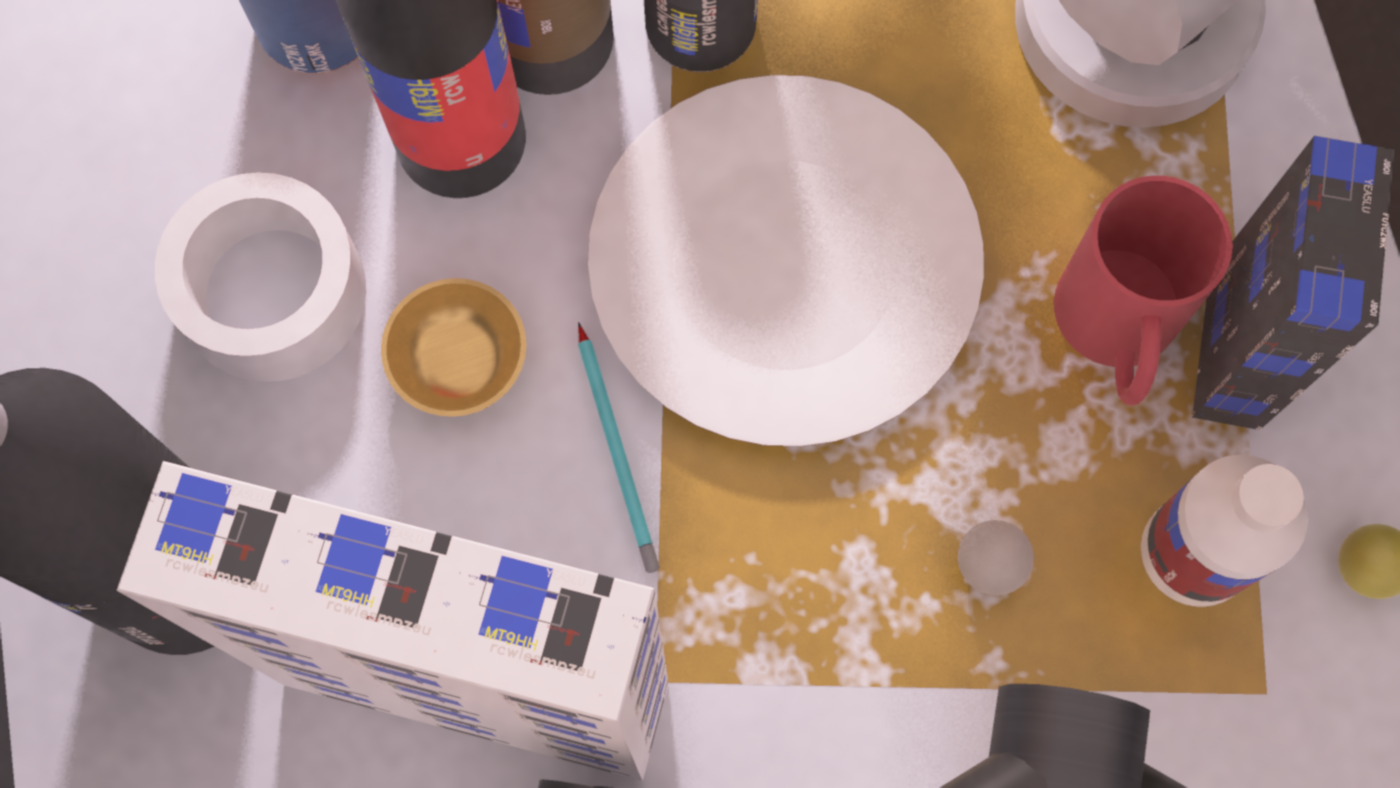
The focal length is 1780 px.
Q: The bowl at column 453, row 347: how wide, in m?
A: 0.079
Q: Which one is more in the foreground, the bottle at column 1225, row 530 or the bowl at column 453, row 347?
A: bottle
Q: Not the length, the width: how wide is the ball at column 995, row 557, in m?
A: 0.039
